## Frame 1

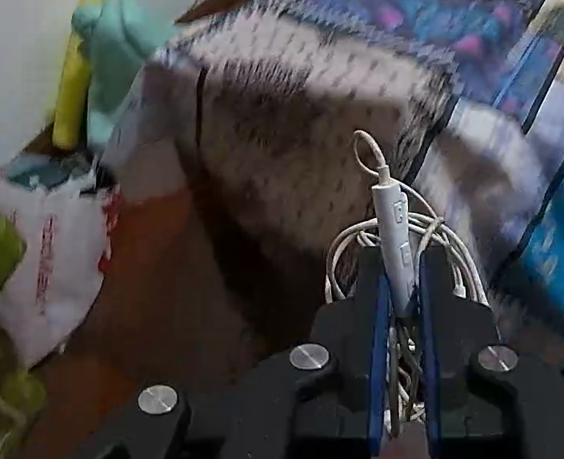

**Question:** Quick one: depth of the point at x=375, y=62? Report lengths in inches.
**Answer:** About 14.3 inches.

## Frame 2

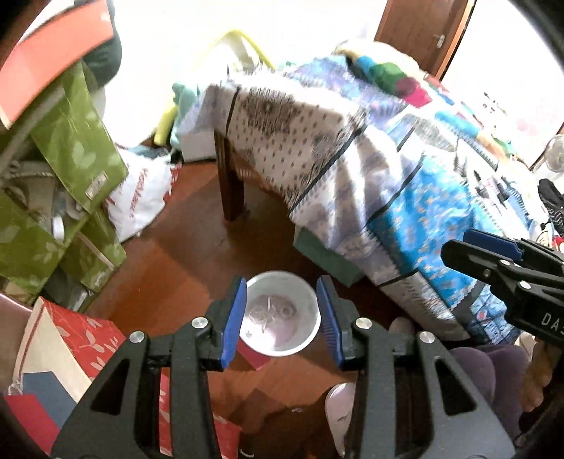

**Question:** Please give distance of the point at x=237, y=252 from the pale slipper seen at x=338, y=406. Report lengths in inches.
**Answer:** About 21.1 inches, straight-line.

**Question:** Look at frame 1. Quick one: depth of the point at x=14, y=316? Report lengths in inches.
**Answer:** I'd estimate 27.4 inches.

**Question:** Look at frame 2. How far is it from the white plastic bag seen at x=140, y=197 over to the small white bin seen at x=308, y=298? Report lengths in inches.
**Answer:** Roughly 22.6 inches in a straight line.

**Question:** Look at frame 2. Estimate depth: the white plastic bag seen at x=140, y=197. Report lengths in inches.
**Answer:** The depth is 22.6 inches.

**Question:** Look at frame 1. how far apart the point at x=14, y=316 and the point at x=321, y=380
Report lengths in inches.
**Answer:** About 30.2 inches, straight-line.

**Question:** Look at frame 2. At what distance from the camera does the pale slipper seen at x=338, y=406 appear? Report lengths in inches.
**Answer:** It's 15.5 inches away.

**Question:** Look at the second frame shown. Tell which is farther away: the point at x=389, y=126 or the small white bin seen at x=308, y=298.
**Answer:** That's the small white bin seen at x=308, y=298.

